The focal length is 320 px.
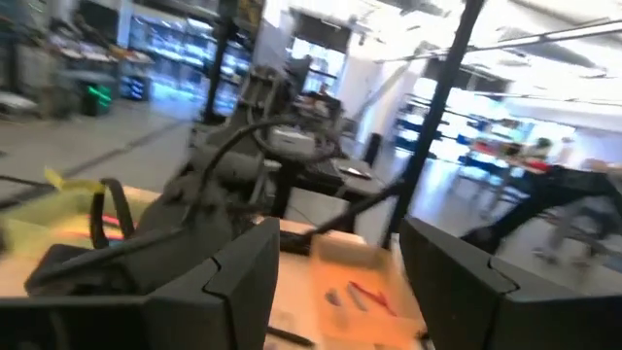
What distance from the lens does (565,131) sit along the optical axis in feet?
13.619

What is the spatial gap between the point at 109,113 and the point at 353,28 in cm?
399.5

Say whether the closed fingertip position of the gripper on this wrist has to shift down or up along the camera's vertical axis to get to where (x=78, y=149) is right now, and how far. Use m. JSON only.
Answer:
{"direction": "up", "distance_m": 0.317}

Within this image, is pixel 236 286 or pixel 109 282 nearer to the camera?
pixel 236 286

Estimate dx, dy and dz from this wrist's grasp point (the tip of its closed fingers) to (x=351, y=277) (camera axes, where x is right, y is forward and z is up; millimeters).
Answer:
(76, 609, -208)

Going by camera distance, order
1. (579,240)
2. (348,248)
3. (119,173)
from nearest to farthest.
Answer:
1. (348,248)
2. (119,173)
3. (579,240)

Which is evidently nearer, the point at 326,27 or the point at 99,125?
the point at 99,125

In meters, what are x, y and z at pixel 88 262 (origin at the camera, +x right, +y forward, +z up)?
(-0.149, 0.207, -0.056)

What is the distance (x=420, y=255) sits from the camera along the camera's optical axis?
0.091 metres

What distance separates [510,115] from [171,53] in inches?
213.95

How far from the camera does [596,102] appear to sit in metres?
4.077

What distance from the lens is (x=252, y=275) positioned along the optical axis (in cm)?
7.1

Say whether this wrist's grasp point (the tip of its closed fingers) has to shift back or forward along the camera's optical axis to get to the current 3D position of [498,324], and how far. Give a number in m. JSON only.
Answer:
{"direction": "back", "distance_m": 0.050}

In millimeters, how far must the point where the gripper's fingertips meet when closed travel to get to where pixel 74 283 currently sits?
199

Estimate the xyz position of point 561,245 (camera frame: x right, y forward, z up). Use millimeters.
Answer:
(2845, 3571, -775)

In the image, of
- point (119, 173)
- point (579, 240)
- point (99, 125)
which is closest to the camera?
point (119, 173)

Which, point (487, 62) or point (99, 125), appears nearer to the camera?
point (99, 125)

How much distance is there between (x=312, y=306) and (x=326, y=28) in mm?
5053

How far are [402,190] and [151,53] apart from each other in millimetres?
5478

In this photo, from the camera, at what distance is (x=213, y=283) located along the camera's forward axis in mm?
62

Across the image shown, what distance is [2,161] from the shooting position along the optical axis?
2557mm

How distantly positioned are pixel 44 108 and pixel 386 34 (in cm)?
478.2

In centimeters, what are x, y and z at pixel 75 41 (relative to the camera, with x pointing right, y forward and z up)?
(-314.1, 410.0, 180.3)

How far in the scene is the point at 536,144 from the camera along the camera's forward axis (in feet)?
14.162

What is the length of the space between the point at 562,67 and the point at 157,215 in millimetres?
5674

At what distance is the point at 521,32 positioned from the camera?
152.63 inches

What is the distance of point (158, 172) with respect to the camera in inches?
126.43
